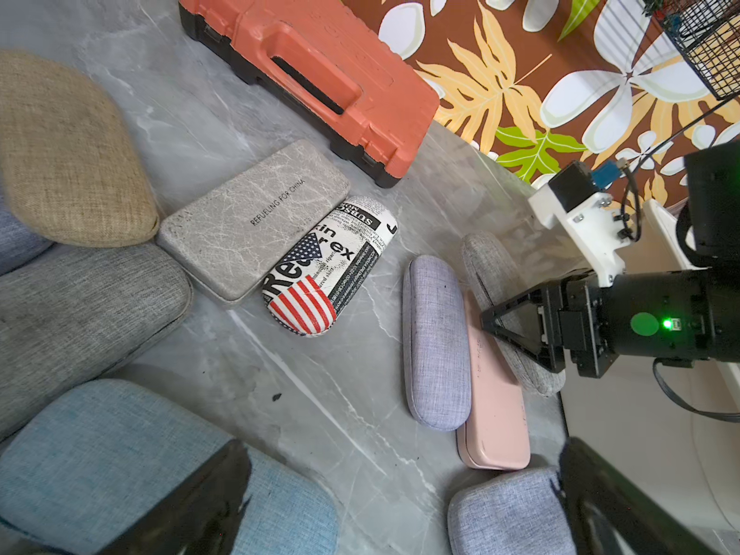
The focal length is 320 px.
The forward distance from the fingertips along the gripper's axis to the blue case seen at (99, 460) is 3 centimeters.
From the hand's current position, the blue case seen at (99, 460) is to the left.
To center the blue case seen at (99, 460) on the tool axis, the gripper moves 14 centimeters left and 4 centimeters down.
